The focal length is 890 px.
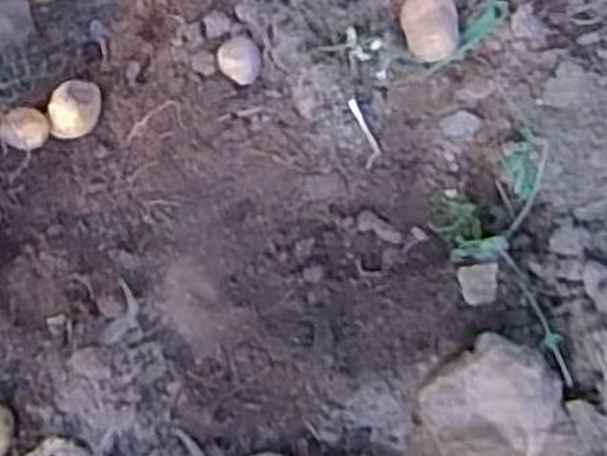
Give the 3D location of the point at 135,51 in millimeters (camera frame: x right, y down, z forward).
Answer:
(-79, -83, 412)

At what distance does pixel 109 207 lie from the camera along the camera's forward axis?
39.7 centimetres

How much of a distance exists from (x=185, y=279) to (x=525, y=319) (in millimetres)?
143

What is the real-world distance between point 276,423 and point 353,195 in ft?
0.346

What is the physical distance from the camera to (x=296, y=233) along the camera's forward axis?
39.5 centimetres

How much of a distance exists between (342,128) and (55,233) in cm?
13.5

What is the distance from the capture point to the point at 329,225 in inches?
15.80

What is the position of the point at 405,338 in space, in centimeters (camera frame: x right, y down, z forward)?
(4.3, 4.6, 38.1)

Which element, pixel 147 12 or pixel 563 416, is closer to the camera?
pixel 563 416

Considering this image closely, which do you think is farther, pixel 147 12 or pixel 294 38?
pixel 147 12

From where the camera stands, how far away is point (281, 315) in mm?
385

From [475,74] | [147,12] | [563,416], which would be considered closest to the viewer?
[563,416]

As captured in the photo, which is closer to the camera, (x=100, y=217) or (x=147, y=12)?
(x=100, y=217)

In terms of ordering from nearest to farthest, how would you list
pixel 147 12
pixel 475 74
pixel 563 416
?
pixel 563 416 → pixel 475 74 → pixel 147 12

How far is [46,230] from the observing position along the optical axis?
38.8cm

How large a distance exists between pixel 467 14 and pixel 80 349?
222mm

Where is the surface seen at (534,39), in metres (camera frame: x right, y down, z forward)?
(0.100, -0.082, 0.389)

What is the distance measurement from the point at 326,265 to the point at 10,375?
14.4 centimetres

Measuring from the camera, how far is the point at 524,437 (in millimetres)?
350

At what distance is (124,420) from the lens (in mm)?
358

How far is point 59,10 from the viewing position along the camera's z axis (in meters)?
0.448

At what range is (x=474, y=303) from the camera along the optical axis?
38.2cm

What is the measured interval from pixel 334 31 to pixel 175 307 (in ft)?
0.455
